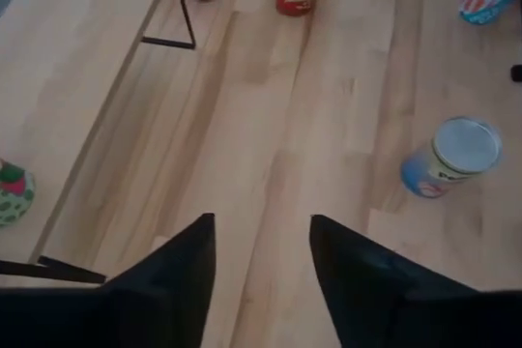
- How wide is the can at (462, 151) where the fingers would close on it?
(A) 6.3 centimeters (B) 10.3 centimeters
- A
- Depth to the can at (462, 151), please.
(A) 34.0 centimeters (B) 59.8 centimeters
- A
